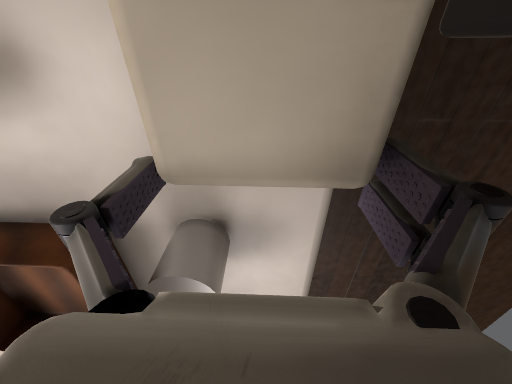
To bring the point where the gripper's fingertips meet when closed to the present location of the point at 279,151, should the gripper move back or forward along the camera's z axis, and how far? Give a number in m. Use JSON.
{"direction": "back", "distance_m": 0.041}

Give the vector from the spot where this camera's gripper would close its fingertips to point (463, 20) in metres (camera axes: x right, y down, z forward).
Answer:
(0.037, -0.023, -0.085)

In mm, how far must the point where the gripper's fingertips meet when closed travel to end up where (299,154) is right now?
43

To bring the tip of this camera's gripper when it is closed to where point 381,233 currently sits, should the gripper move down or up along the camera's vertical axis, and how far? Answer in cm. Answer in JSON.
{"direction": "down", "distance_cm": 3.3}

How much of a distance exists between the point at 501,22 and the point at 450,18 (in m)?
0.013

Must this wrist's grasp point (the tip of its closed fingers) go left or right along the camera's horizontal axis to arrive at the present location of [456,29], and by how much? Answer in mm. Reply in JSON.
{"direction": "right", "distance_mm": 38}

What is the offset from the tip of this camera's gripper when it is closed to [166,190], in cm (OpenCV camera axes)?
(-8.0, 1.0, 5.5)

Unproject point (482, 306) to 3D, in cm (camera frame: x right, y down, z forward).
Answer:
(160.0, 80.9, 154.9)

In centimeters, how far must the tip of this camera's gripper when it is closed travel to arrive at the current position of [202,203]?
8.3

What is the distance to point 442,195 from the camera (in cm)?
7.8

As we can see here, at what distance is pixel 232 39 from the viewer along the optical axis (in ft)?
0.223

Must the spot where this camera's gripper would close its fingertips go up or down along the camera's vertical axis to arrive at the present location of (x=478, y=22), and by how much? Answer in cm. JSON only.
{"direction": "up", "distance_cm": 2.0}

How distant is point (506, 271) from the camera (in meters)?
1.329

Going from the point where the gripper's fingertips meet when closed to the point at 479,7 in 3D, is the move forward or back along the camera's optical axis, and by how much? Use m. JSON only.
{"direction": "back", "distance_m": 0.089}

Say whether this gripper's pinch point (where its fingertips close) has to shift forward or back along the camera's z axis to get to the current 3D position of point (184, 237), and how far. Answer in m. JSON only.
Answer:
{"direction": "forward", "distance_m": 0.054}

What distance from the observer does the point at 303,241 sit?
213mm

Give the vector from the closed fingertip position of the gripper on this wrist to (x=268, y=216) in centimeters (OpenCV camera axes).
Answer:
(0.7, 3.4, 6.7)

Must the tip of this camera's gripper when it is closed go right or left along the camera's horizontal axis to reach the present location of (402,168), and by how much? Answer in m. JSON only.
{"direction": "right", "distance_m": 0.060}
